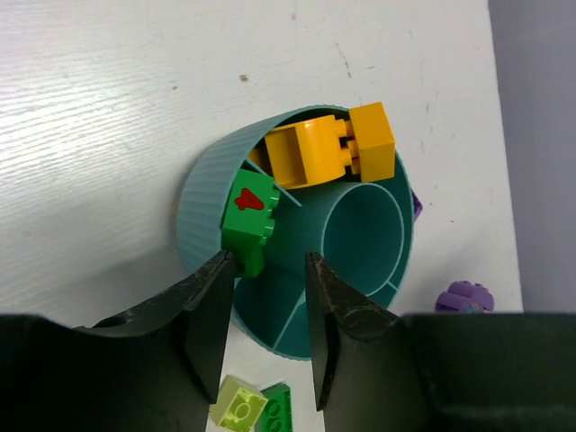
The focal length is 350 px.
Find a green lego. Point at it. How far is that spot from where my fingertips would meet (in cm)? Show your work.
Where the fingertips would meet: pixel (268, 259), depth ~ 14.9 cm
Green lego: pixel (247, 219), depth ~ 16.5 cm
Forward = object depth - fingertip depth = 16.5 - 14.9 = 1.6 cm
Right of the fingertips ~ -1.0 cm
Down from the fingertips ~ -1.7 cm
Total distance = sqrt(forward**2 + right**2 + down**2) = sqrt(1.6**2 + (-1.0)**2 + (-1.7)**2) = 2.5 cm
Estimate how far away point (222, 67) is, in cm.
25.9
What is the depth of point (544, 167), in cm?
52.3
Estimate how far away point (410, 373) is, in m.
0.038
